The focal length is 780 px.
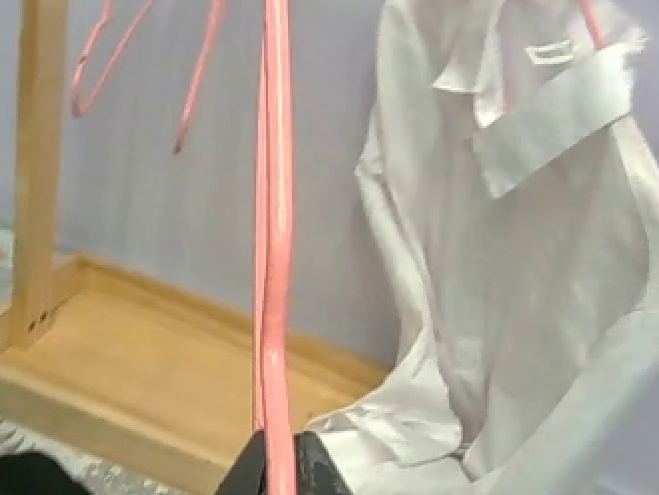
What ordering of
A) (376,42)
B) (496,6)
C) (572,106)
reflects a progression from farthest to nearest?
1. (376,42)
2. (496,6)
3. (572,106)

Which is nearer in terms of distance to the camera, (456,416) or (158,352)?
(456,416)

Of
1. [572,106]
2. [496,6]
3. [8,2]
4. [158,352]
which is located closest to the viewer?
[572,106]

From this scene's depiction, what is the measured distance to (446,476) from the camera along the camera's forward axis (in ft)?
2.14

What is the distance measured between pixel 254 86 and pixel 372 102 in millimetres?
129

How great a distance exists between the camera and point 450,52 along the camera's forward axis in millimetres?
666

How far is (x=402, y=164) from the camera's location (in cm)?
73.7

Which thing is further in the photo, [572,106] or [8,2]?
[8,2]

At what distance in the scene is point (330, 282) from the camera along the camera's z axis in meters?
0.88

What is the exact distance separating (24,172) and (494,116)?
0.41 meters

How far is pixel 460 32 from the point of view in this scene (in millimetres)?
642

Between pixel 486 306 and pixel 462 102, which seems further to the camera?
pixel 486 306

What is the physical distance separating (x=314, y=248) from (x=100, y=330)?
0.25m

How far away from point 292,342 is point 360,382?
0.283 ft

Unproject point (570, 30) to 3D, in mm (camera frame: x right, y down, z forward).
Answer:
(163, -146, 562)

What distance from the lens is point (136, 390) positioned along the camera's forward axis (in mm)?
777

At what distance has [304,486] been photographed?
106mm

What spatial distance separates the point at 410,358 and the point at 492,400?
0.08 metres

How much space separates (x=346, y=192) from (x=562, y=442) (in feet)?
1.34

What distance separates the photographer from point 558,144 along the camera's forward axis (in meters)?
0.53

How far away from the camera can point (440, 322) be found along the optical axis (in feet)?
2.32

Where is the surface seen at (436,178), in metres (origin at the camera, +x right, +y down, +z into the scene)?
(0.096, -0.060, 0.724)

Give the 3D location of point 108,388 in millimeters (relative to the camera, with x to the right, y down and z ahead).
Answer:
(-223, 142, 769)
